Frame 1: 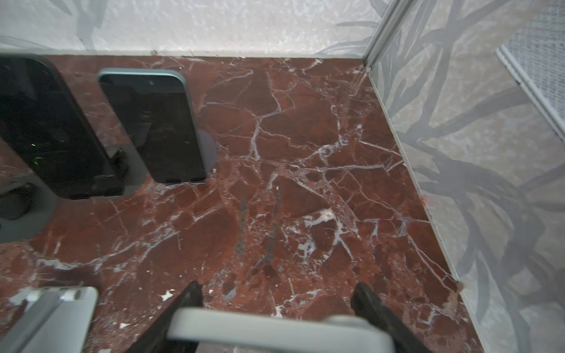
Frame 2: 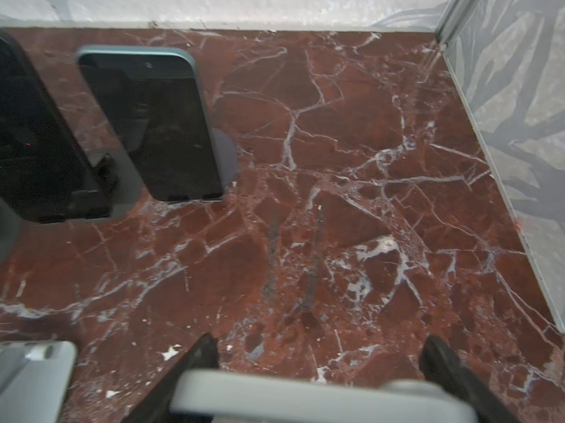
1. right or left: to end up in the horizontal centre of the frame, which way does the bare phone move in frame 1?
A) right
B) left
A)
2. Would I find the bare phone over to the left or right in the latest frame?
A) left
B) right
A)
